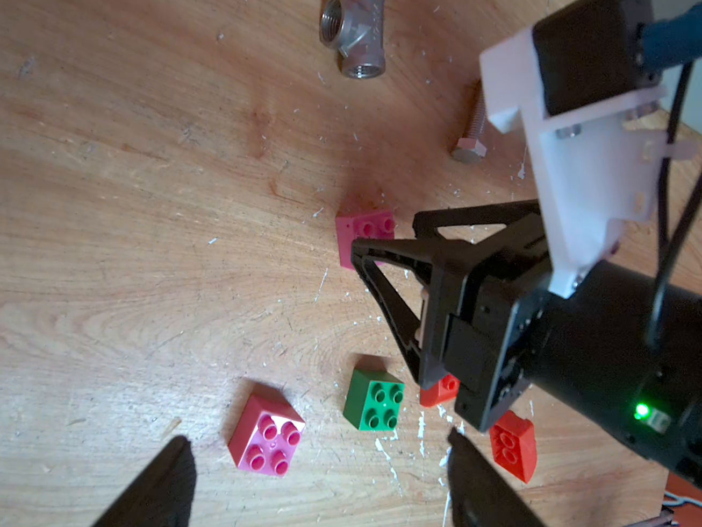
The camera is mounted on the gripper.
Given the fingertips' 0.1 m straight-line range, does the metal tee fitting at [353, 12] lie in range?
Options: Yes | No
No
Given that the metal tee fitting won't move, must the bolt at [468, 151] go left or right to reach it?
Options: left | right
left
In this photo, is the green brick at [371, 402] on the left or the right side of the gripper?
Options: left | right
right
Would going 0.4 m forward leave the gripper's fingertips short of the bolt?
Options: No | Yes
No
